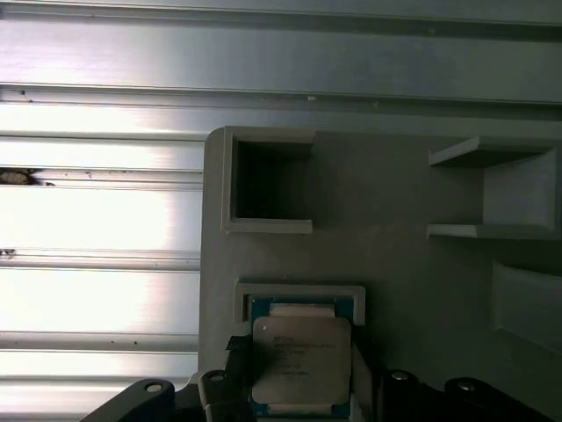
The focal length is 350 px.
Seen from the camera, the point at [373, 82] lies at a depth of 17.2 cm.
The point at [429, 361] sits 16.6 cm from the camera.
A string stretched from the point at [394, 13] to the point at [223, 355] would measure 18.5 cm.
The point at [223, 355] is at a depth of 15.9 cm.
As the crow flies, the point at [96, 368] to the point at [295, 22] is 19.7 cm.
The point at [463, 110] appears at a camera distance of 17.3 cm.
